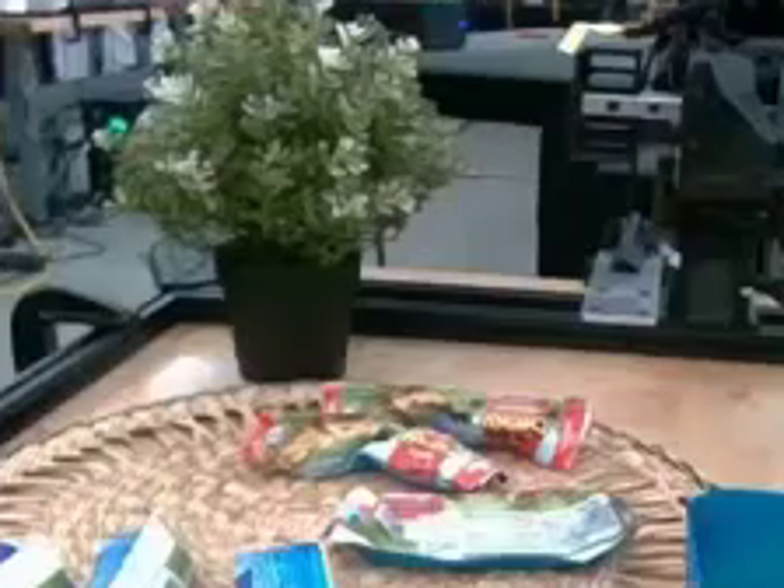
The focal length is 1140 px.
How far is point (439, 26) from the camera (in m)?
1.24
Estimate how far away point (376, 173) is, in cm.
60.7
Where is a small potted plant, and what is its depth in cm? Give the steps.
Position in the image: (288, 148)
Edge pixels: (148, 108), (380, 238)
Size in pixels = sqrt((380 - 148)^2 + (238 - 108)^2) = 266 px
True size ≈ 13.8 cm
Depth = focal length * true size / size in pixels = 1140 * 13.8 / 266 = 59.1 cm
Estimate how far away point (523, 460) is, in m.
0.58
